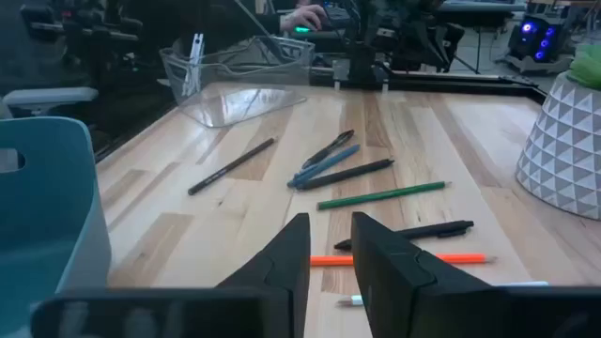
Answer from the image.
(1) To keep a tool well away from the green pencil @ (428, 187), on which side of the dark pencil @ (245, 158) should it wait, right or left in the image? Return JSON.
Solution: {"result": "left"}
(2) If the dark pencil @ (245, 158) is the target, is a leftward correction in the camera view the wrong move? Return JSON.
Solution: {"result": "no"}
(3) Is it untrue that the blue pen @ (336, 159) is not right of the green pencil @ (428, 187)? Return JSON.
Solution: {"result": "no"}
